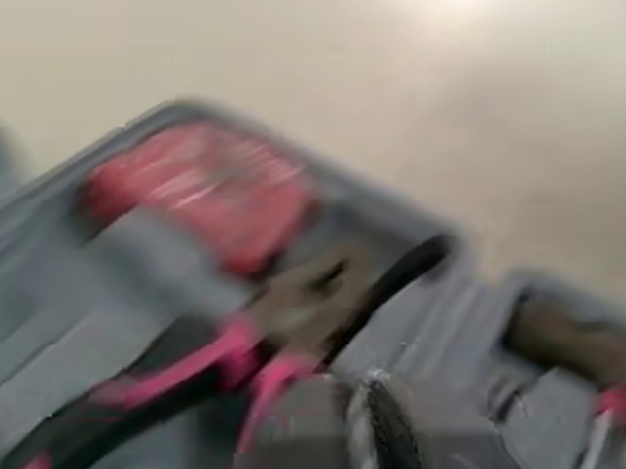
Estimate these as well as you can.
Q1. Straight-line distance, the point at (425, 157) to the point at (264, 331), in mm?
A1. 154

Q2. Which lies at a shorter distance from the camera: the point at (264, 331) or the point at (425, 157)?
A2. point at (264, 331)

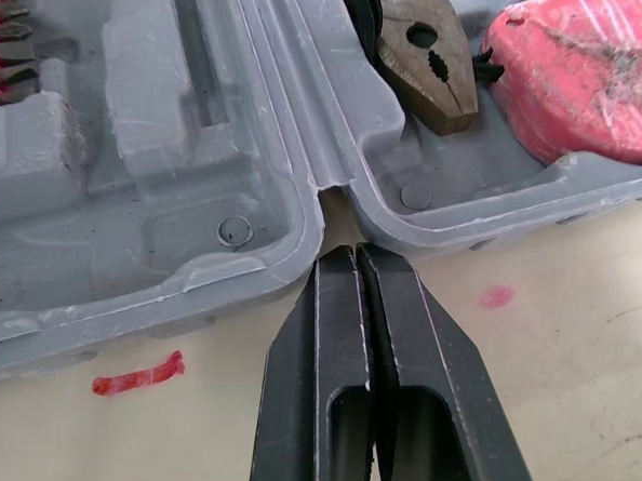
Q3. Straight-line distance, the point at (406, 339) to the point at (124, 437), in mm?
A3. 64

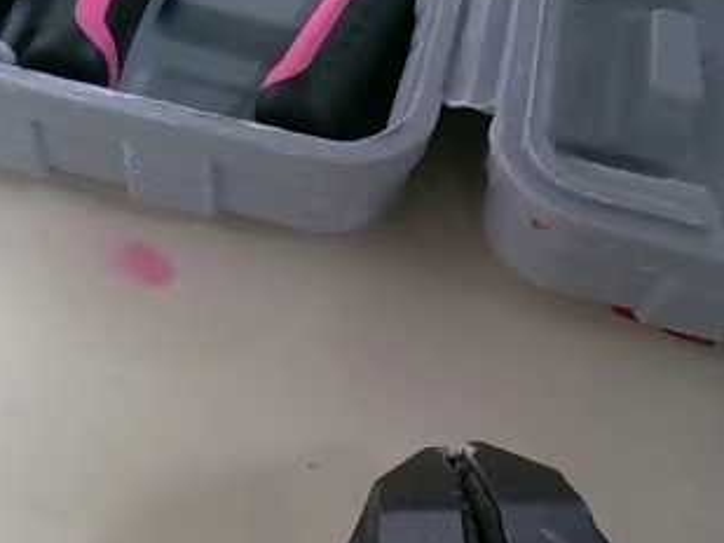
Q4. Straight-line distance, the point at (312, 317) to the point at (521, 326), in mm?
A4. 29

